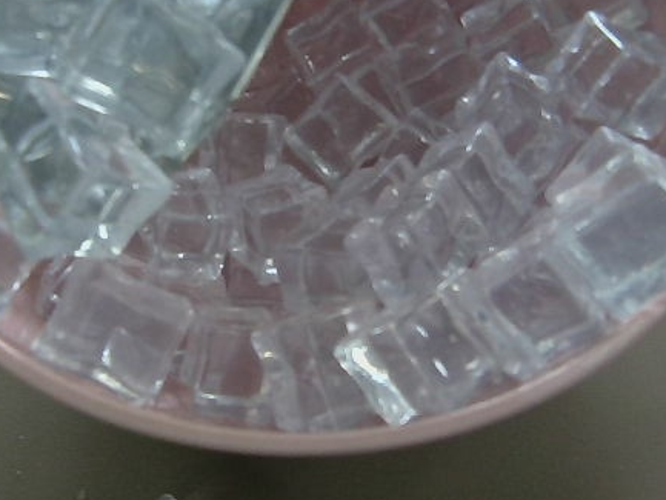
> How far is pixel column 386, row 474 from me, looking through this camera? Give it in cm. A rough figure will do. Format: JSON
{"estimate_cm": 21}
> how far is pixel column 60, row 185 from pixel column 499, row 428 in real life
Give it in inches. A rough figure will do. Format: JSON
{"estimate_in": 6}
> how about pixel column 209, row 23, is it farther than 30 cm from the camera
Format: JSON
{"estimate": false}
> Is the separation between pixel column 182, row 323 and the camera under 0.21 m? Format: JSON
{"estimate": true}
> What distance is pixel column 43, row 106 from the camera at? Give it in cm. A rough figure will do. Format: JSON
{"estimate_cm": 12}
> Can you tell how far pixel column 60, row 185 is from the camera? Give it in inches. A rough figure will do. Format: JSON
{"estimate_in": 5}
